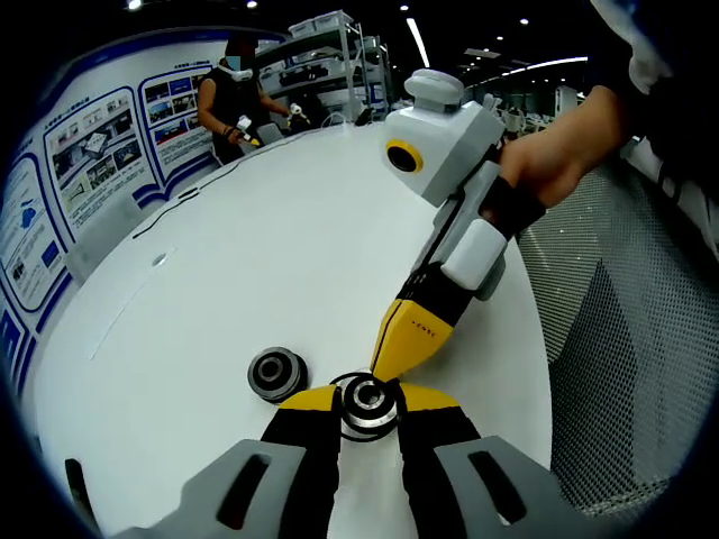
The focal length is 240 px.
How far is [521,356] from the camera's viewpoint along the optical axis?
0.150 m

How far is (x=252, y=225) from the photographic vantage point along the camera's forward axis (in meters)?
0.371

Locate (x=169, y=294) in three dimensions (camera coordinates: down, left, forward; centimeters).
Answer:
(2.8, 28.7, 26.0)

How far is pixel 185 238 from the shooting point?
15.38 inches

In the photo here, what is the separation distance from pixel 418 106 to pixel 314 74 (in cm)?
244.4

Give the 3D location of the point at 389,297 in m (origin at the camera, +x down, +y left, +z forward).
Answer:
(0.019, -0.022, 0.215)

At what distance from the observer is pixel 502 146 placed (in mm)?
117

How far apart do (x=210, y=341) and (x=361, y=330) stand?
15.3 cm

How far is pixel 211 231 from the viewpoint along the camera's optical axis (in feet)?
1.262

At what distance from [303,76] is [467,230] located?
260.3 cm

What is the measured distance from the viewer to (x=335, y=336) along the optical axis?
0.191m

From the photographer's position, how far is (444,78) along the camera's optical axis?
0.104 meters

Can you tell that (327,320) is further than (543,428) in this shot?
Yes

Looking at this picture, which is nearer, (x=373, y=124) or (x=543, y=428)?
(x=543, y=428)

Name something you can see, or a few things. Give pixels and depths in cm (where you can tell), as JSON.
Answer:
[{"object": "metal wheel", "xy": [369, 407], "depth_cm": 11.7}, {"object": "person", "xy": [236, 83]}, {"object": "thin black rubber ring", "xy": [335, 381]}]

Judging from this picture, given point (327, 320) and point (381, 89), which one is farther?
point (381, 89)

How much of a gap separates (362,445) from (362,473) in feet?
0.065

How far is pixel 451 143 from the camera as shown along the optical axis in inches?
4.36
